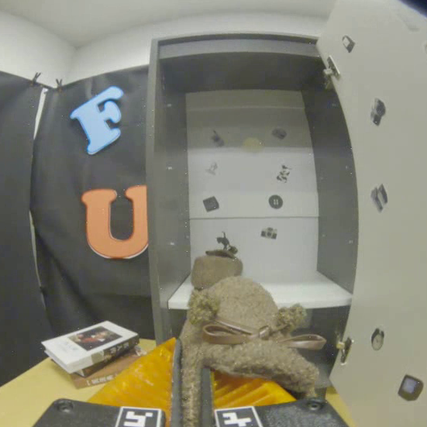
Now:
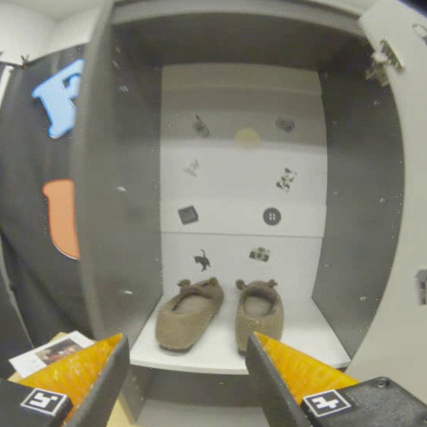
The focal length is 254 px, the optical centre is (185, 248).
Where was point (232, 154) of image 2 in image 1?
[241, 157]
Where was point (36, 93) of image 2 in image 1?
[73, 114]
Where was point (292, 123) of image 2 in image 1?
[284, 132]
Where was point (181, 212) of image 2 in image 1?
[205, 202]
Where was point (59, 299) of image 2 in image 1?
[87, 295]
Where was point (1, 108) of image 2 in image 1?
[40, 126]
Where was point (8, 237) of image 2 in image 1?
[44, 240]
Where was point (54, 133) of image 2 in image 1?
[91, 150]
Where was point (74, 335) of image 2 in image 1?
[106, 324]
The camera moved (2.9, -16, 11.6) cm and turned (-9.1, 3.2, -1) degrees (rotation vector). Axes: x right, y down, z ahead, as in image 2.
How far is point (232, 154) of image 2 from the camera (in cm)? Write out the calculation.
In image 1: (241, 157)
Lens distortion: too large to triangulate
Depth by eye: about 47.1 cm
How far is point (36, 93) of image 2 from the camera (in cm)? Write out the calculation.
In image 1: (73, 114)
Lens distortion: too large to triangulate
Depth by eye: about 65.7 cm
